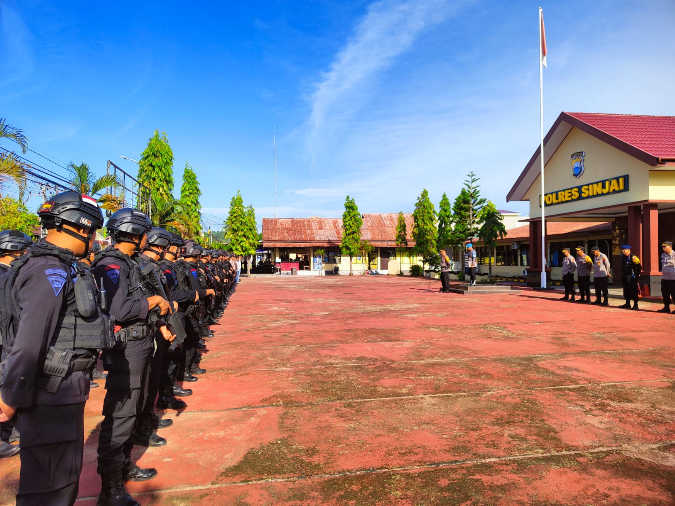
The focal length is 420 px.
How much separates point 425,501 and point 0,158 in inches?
411

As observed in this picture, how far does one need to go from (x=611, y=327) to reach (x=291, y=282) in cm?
2130

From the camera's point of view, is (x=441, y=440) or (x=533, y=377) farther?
(x=533, y=377)

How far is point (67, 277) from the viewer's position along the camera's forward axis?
2336 millimetres

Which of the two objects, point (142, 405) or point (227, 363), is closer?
point (142, 405)

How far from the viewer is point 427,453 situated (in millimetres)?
3559

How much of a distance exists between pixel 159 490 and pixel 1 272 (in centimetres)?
269

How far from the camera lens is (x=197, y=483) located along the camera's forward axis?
3.16 meters

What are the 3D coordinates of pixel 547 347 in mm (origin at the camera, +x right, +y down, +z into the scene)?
(3639, 1639, 7320)

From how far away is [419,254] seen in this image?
37.4m

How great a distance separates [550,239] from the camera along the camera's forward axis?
1005 inches

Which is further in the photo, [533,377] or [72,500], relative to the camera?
[533,377]

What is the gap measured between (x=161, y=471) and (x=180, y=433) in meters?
0.73

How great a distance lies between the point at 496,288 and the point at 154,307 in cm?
1724

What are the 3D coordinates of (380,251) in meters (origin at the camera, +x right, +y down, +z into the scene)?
(4.33, -0.19, 42.75)

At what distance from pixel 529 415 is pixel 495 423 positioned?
46 cm

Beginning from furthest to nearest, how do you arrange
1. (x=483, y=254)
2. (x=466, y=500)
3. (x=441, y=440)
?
(x=483, y=254) → (x=441, y=440) → (x=466, y=500)

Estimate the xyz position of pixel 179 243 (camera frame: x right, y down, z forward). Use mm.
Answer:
(-2005, -115, 5383)

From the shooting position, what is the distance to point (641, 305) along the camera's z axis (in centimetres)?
1281

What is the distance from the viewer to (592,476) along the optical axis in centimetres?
318

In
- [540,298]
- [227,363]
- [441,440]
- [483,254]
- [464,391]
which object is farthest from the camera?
[483,254]

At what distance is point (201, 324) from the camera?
5.91m

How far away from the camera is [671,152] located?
570 inches
